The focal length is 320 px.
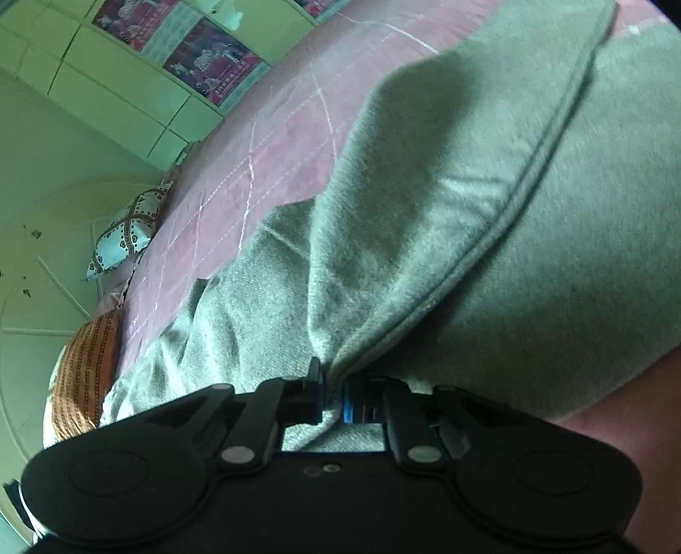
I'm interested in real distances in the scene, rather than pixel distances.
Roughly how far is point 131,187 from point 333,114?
66.74 inches

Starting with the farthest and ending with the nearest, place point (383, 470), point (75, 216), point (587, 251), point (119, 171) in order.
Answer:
point (119, 171) → point (75, 216) → point (587, 251) → point (383, 470)

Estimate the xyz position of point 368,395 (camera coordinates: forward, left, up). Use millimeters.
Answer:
(101, -11, -34)

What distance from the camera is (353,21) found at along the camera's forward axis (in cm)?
59.5

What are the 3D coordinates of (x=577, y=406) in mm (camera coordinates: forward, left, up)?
(93, -95, -45)

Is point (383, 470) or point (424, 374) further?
point (424, 374)

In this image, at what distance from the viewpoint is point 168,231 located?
748mm

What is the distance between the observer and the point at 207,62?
1.331m

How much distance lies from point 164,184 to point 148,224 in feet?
0.918

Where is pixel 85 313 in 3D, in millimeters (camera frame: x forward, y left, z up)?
(1034, 1060, -92)

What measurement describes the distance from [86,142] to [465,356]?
2.205 meters

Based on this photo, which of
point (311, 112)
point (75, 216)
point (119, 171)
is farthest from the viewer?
point (119, 171)

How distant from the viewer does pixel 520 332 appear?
0.105 meters

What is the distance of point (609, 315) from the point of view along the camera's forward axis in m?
0.092

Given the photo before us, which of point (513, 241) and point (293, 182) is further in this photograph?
point (293, 182)

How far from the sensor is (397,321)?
0.131 m

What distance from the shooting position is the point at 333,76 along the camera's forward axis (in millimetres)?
441

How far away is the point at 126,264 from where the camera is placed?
0.954m

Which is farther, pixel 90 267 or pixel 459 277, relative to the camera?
pixel 90 267

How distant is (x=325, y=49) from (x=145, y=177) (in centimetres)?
159.6

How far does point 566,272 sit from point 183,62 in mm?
1991

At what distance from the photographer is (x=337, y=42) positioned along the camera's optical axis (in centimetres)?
55.1

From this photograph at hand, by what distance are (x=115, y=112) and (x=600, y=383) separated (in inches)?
90.12
